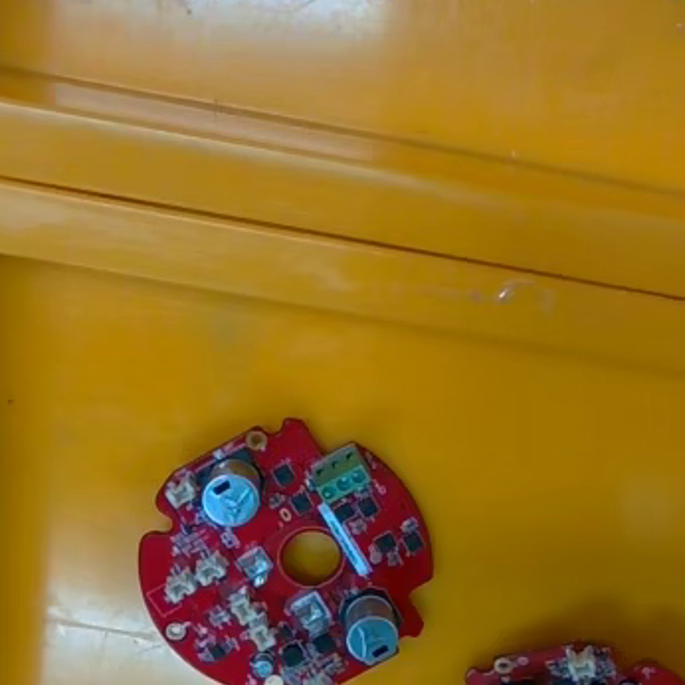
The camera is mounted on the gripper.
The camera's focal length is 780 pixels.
<question>I'm wondering whether the circuit board located at [230, 602] is less wide than 0.13 metres.
[A] Yes
[B] No</question>
<answer>[A] Yes</answer>
<question>Guess how far the circuit board located at [230, 602] is from the lens.
[A] 0.248 metres
[B] 1.086 metres
[C] 0.519 metres
[D] 0.118 metres</question>
<answer>[A] 0.248 metres</answer>
